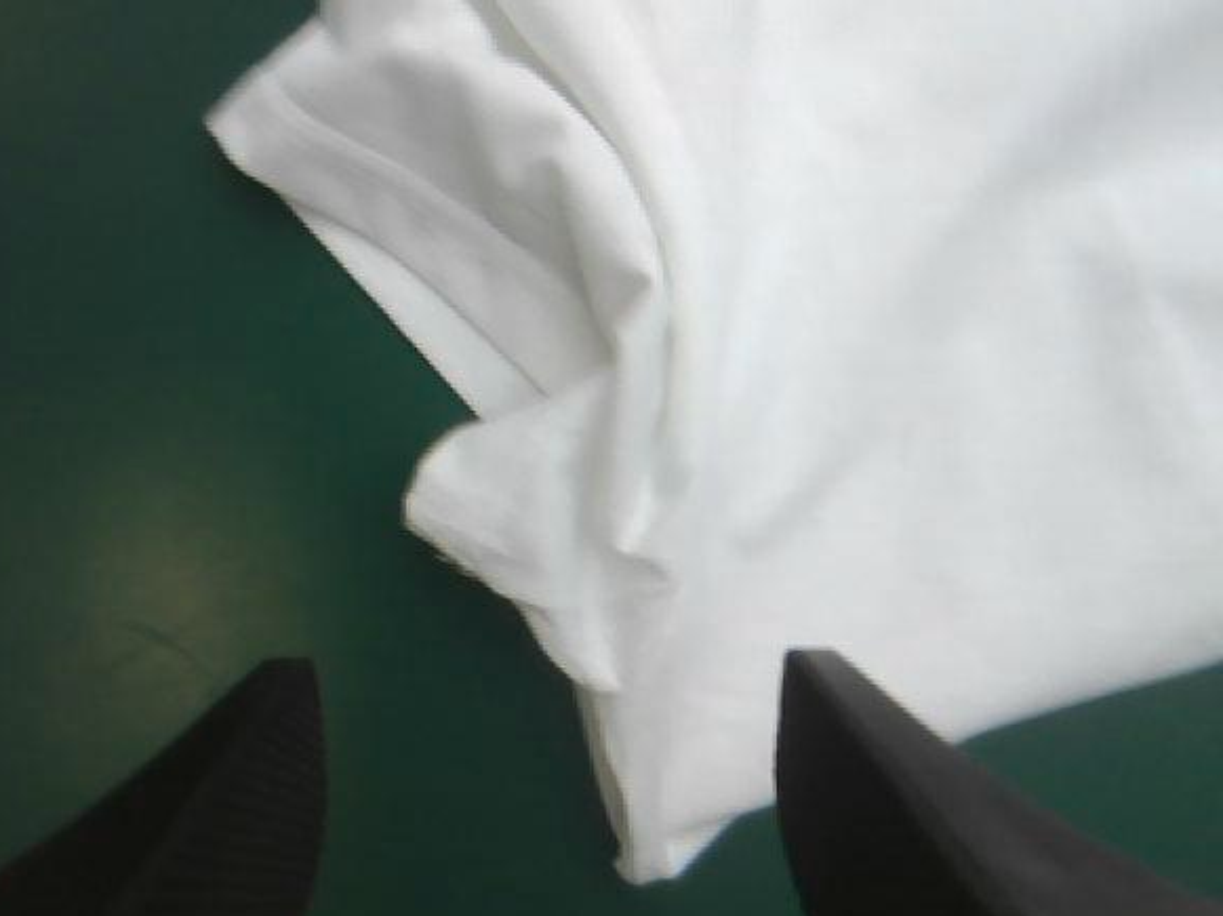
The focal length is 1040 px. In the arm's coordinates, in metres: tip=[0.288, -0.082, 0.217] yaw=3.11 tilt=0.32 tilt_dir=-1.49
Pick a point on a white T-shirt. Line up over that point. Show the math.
White T-shirt: pixel (817, 304)
Going straight down, the gripper lands at: (567, 555)
Offset right in the picture ≈ 0.059 m
Offset up in the picture ≈ 0.059 m
Picture right, in the arm's axes = (cos(yaw), sin(yaw)) = (cos(3.11), sin(3.11)) = (-1.000, 0.032)
Picture up, in the arm's axes = (-sin(yaw), cos(yaw)) = (-0.032, -1.000)
Move = offset right * picture right + offset up * picture up = 0.059 * (-1.000, 0.032) + 0.059 * (-0.032, -1.000) = (-0.061, -0.057) m
New position = tip + move = (0.288, -0.082) + (-0.061, -0.057) = (0.227, -0.139) m
Length of the move = sqrt((-0.061)^2 + (-0.057)^2) = 0.083 m
Lined up to begin with (within 0.02 m)? 0.083 >= 0.02, so no
